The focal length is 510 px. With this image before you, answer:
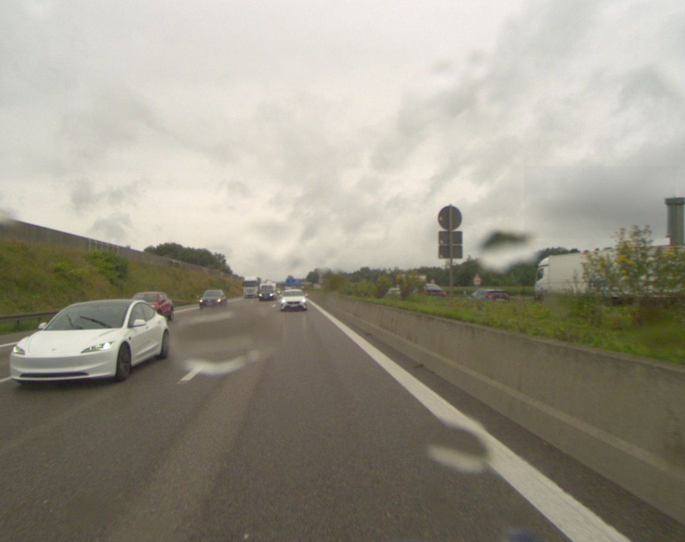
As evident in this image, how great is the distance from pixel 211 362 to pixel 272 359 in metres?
1.41

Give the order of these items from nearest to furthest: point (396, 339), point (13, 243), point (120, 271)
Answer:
point (396, 339) < point (13, 243) < point (120, 271)

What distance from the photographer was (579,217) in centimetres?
3463

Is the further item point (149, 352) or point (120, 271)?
point (120, 271)

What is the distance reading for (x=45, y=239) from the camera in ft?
160

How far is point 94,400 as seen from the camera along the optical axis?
762 cm

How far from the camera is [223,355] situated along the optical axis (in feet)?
41.5

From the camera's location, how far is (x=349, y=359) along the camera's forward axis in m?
11.5

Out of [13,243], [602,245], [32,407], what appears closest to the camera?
[32,407]

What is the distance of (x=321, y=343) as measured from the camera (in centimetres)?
1464

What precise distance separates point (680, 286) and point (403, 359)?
577 centimetres

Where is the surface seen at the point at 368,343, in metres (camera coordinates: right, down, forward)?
(0.65, 2.07, 14.26)

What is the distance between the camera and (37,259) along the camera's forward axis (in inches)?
1593

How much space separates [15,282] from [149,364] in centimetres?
2877

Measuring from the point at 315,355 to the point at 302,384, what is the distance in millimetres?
3629

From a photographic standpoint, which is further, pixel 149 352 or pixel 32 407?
pixel 149 352

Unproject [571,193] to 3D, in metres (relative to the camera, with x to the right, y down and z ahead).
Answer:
(14.53, -4.88, 34.66)

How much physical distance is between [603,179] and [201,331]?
1101 inches

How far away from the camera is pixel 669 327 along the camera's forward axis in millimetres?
6645

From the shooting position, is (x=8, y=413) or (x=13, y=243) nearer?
(x=8, y=413)

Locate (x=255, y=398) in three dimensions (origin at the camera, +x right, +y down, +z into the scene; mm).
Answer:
(-1376, 1954, 7613)

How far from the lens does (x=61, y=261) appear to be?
44477 mm

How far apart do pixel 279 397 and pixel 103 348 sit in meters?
3.21
